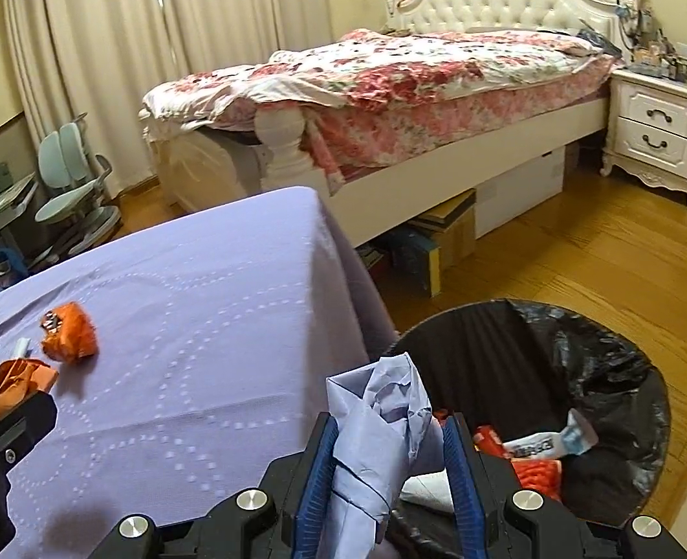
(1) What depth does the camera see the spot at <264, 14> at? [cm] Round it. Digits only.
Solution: 268
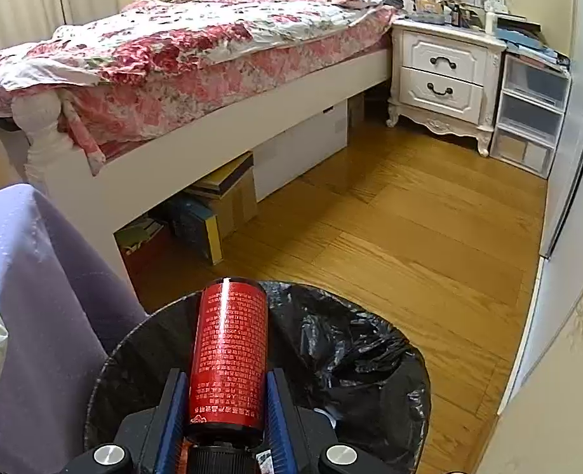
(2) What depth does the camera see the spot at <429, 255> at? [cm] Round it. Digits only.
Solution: 117
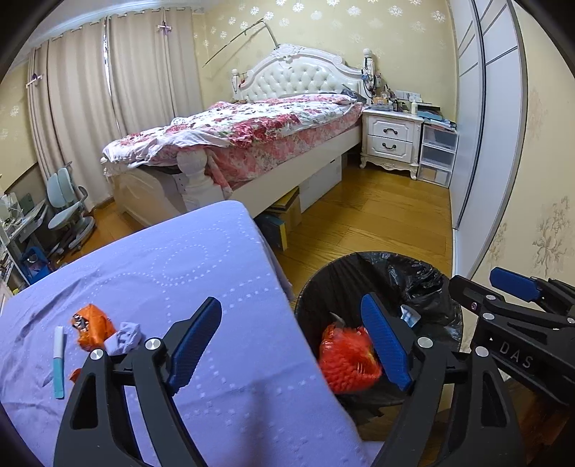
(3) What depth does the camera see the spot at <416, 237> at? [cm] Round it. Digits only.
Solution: 113
